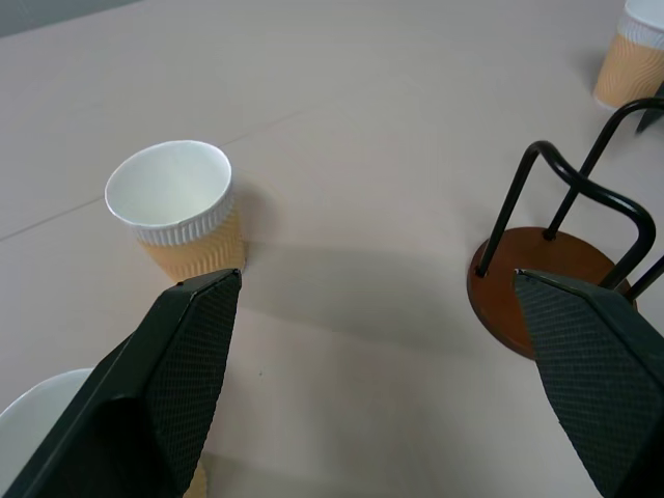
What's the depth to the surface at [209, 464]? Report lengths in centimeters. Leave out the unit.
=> 22.4
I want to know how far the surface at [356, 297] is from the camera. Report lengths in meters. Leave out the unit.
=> 0.283
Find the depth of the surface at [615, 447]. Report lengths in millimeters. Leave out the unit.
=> 67
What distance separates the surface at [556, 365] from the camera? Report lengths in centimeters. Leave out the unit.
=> 8.5
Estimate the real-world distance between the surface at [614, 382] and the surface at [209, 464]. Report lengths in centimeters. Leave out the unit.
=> 21.7
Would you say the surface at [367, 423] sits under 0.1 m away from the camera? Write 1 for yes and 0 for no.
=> 0
